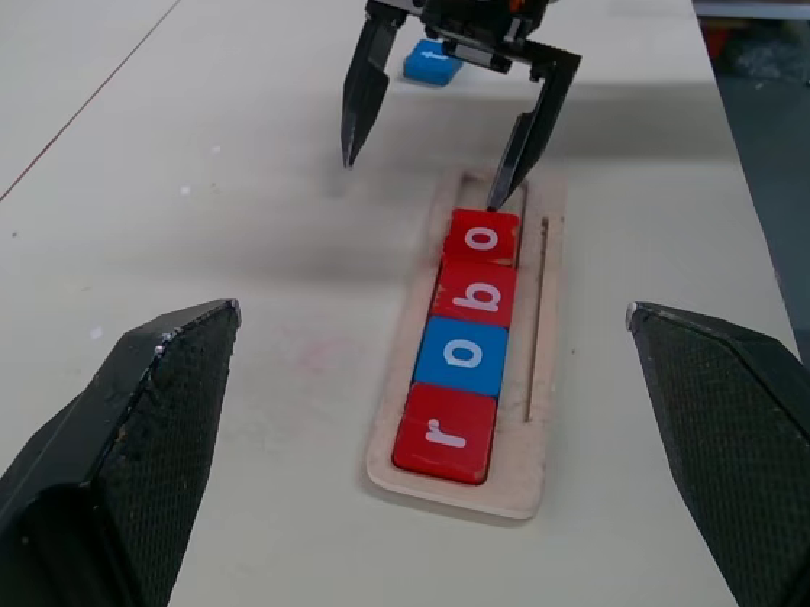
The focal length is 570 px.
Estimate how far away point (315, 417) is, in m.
0.207
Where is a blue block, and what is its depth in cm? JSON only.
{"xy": [461, 355], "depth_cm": 21.5}
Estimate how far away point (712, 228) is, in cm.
26.2
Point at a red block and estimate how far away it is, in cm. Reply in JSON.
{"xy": [445, 430], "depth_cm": 19.6}
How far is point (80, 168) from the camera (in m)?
0.303
